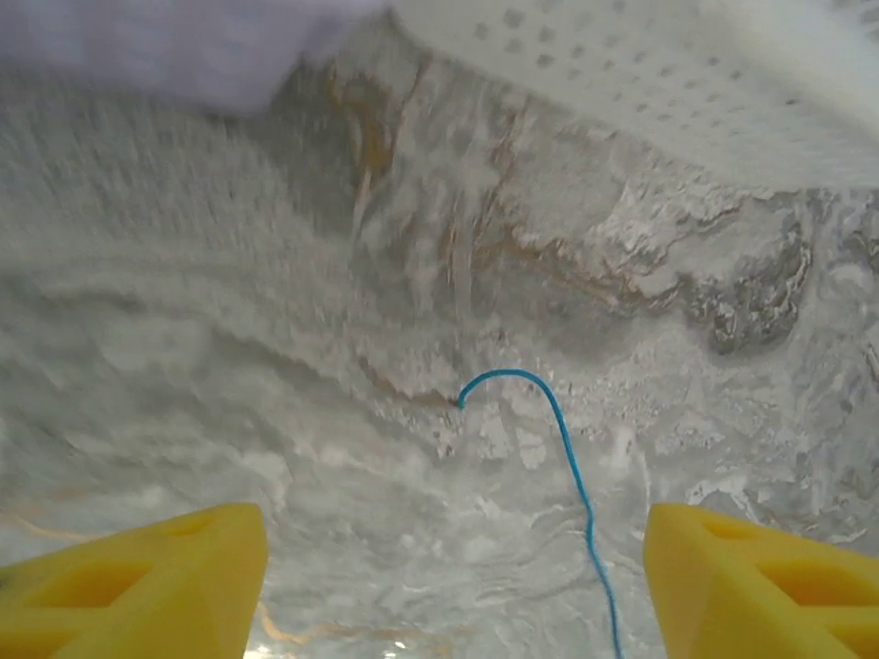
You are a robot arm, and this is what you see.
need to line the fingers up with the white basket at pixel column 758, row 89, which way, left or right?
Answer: right
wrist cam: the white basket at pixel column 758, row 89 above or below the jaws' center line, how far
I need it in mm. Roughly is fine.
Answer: 68 mm up
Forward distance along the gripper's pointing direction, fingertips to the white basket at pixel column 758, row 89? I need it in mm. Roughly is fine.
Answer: roughly 80 mm
